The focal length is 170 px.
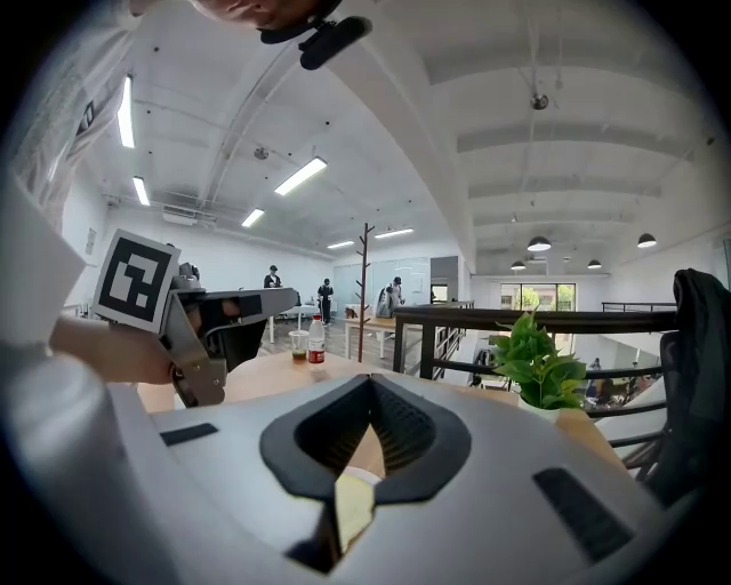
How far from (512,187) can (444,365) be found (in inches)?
182.75

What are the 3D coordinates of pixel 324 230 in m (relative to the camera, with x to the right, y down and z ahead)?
(-1.691, -2.363, 6.397)

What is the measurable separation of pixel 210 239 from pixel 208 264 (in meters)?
0.803

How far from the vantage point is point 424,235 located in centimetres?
530.1

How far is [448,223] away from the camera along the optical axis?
2.357 m

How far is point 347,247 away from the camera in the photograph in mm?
6435

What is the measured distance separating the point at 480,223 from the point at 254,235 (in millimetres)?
7169

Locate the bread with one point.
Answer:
[353,503]

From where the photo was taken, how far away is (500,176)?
108.36 inches

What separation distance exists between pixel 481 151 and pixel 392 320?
3.345 m

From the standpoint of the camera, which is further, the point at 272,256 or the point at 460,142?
the point at 272,256

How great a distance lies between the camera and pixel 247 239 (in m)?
5.083

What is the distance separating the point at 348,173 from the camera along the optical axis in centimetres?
331.4

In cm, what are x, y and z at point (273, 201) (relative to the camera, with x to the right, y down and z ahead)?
(-272.3, -256.7, 427.9)

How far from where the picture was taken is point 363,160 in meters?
2.937

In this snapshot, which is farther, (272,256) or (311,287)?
(311,287)

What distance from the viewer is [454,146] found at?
2.305m

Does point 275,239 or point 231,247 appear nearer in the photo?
point 231,247
